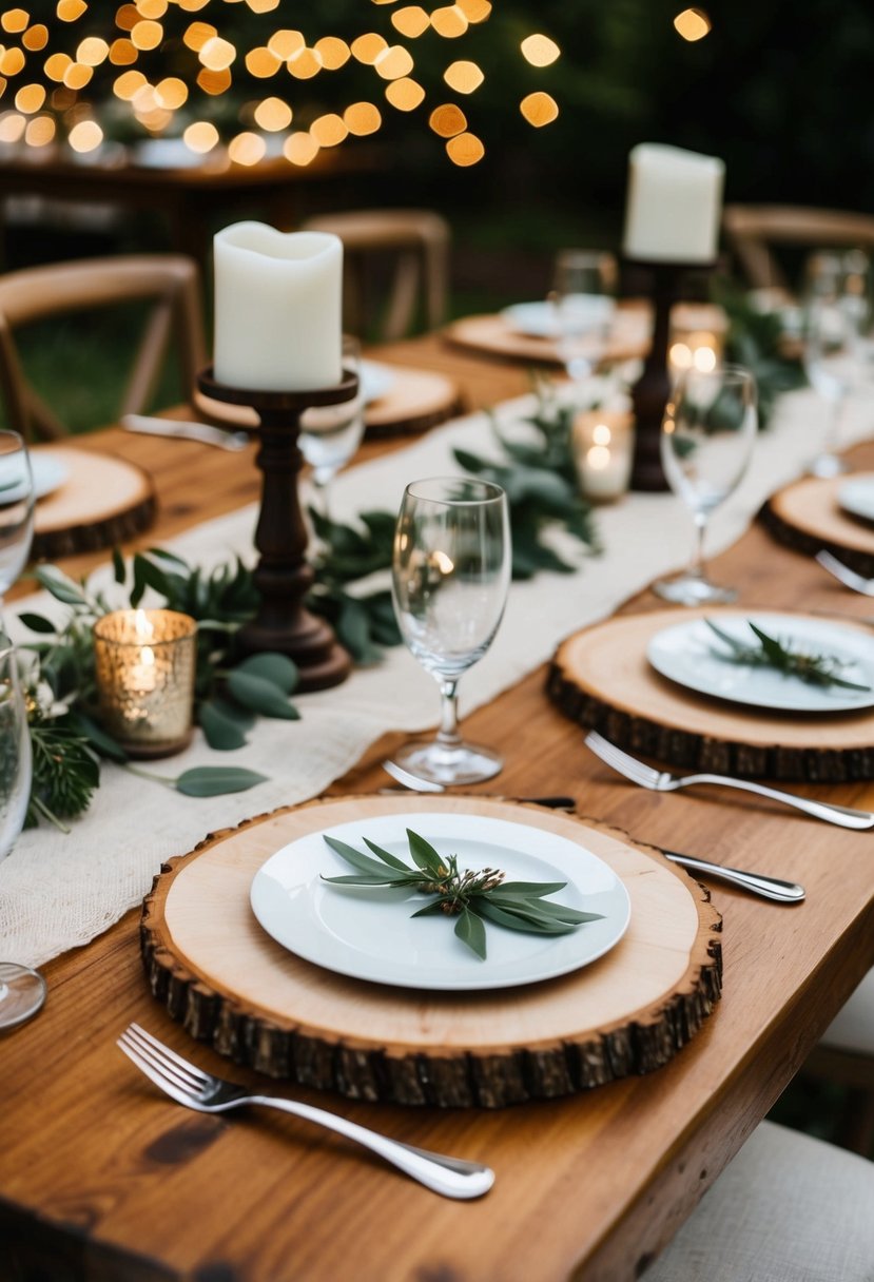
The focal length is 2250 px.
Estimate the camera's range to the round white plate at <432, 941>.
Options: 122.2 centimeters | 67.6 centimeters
122.2 centimeters

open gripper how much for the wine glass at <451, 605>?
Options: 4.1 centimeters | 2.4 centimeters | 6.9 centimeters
6.9 centimeters

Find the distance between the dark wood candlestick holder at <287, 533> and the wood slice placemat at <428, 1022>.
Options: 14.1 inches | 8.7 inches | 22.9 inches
22.9 inches

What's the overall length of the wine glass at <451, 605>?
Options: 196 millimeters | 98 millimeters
196 millimeters

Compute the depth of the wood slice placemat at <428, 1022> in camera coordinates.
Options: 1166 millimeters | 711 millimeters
1166 millimeters

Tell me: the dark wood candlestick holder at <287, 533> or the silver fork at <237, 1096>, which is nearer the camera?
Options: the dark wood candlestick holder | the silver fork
the silver fork

